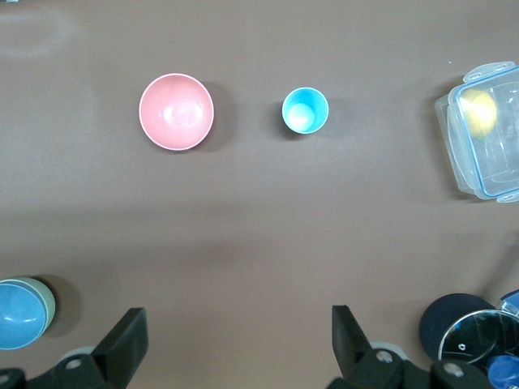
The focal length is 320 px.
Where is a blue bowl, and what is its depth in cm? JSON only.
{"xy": [16, 314], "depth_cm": 62.0}
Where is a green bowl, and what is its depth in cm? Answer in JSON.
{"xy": [49, 301], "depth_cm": 62.3}
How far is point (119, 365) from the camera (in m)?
0.120
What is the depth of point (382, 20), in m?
0.577
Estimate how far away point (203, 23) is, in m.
0.590
